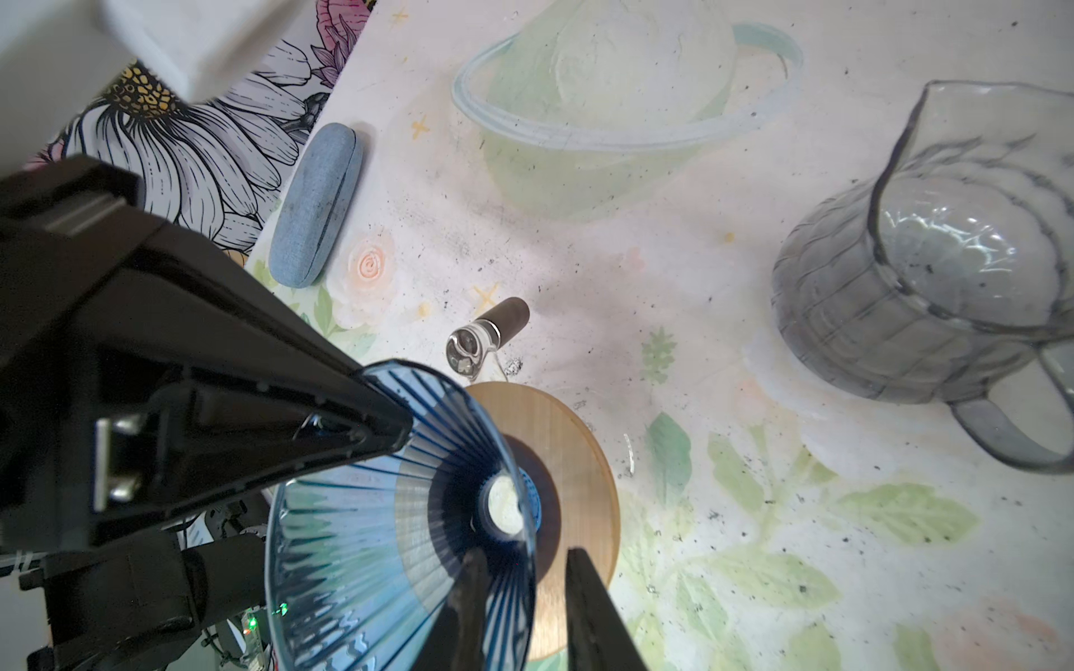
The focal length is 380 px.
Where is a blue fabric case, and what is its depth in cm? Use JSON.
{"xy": [326, 175], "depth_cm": 35.9}
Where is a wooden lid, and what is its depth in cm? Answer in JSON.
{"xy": [554, 443], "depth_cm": 14.3}
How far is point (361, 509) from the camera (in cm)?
14.2
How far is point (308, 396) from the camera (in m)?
0.103
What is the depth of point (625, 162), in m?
0.277
